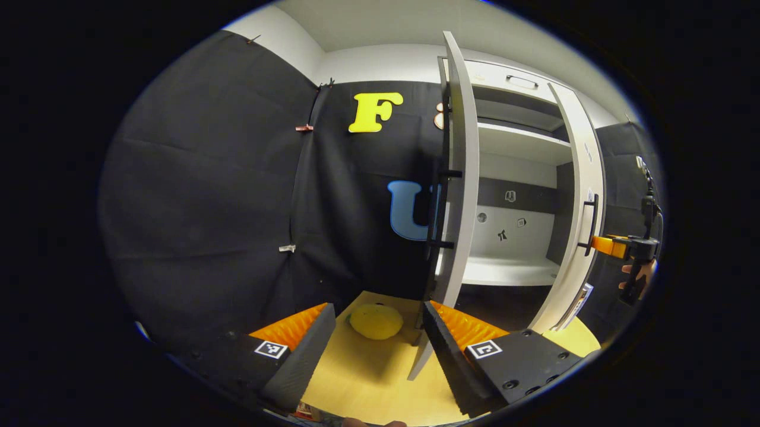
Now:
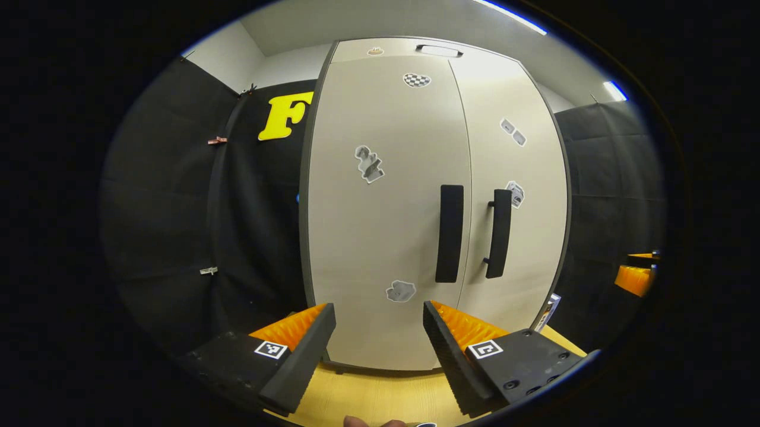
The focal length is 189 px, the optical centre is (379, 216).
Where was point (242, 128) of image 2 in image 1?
[328, 119]
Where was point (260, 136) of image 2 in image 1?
[350, 128]
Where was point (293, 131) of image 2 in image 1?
[383, 127]
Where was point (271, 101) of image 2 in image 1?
[356, 96]
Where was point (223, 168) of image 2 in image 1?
[311, 155]
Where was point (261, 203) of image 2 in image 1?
[352, 189]
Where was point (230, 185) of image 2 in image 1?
[318, 171]
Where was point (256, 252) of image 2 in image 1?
[341, 233]
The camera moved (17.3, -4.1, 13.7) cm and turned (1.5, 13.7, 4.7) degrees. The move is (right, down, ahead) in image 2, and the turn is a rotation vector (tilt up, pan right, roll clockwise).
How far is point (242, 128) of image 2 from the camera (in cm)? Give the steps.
Match in image 1: (328, 119)
Lens distortion: too large to triangulate
Estimated depth ~ 70.2 cm
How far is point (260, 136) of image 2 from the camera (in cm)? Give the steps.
Match in image 1: (350, 128)
Lens distortion: too large to triangulate
Estimated depth ~ 72.9 cm
